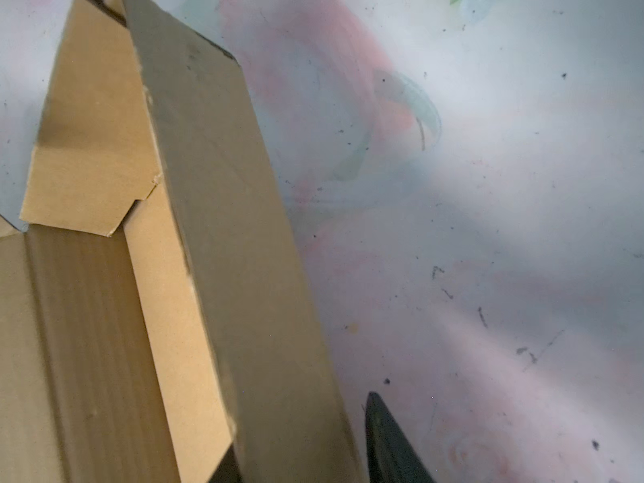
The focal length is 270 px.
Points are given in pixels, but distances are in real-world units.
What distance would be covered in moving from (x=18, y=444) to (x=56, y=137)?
0.150 m

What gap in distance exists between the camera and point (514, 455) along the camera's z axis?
13.4 cm

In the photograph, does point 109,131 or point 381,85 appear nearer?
point 109,131

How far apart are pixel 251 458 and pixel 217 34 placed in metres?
0.240

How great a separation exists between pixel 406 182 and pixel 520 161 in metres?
0.057

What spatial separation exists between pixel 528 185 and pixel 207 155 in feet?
0.506

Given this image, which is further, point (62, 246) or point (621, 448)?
point (62, 246)

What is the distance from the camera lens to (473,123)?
0.154 meters

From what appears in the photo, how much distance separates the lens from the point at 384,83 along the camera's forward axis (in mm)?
167

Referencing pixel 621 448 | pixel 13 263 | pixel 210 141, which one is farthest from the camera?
pixel 13 263

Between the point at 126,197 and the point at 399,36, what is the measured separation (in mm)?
191

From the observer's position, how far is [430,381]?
146mm

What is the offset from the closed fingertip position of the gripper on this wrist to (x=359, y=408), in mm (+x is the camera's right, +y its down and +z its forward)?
(25, 36, 61)

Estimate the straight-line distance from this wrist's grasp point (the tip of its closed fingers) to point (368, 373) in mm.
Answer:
71

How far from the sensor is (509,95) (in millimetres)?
151

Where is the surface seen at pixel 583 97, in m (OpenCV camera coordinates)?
(0.131, -0.068, 0.144)

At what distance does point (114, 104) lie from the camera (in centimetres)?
11.6

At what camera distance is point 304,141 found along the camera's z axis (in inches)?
6.94

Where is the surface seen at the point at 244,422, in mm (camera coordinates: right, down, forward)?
(-18, 39, 60)

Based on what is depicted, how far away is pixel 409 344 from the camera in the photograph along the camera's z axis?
0.151m

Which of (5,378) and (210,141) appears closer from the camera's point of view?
(210,141)

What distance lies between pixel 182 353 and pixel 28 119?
0.255m

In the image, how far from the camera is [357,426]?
0.499 feet

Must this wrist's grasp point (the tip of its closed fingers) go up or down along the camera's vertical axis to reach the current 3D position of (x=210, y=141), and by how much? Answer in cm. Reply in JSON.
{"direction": "up", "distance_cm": 8.4}

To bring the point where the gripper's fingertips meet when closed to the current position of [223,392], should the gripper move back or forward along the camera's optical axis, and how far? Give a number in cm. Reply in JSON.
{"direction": "back", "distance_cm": 3.3}

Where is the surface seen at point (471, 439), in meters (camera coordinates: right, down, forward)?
(0.077, 0.096, 0.139)

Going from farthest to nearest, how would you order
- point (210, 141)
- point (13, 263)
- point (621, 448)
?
1. point (13, 263)
2. point (621, 448)
3. point (210, 141)
